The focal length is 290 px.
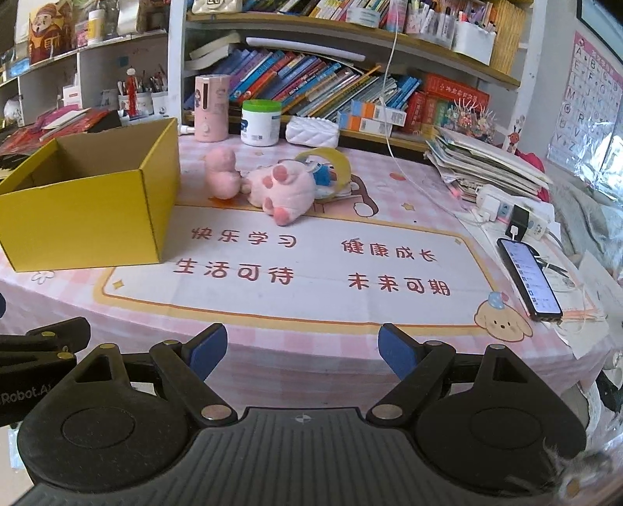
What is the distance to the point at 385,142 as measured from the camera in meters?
0.731

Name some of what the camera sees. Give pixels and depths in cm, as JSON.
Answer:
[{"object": "pink checked tablecloth", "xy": [272, 357], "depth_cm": 26.1}, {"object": "phone", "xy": [529, 278], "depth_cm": 35.1}, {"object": "power strip", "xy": [506, 208], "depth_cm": 49.3}, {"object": "white quilted pouch", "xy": [312, 130], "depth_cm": 64.3}]

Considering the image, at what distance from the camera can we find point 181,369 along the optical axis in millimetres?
73

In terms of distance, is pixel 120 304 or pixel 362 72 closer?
pixel 120 304

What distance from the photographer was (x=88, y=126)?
585 millimetres

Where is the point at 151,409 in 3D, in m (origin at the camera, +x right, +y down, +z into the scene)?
(-0.033, 0.034, 0.052)

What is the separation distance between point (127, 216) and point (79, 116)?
730 mm

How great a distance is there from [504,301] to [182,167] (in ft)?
2.021

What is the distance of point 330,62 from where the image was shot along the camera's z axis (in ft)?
2.179

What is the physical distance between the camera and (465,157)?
53.3 cm

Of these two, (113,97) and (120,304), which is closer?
(120,304)

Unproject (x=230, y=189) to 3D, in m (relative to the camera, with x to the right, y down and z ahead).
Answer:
(-0.101, -0.099, 0.402)

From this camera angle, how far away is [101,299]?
26.5 centimetres

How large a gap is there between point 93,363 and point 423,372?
9.7 cm

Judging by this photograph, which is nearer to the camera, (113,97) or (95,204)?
(95,204)

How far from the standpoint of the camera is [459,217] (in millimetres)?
507

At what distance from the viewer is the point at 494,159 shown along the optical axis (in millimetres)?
508

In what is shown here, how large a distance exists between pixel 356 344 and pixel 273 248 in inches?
6.42
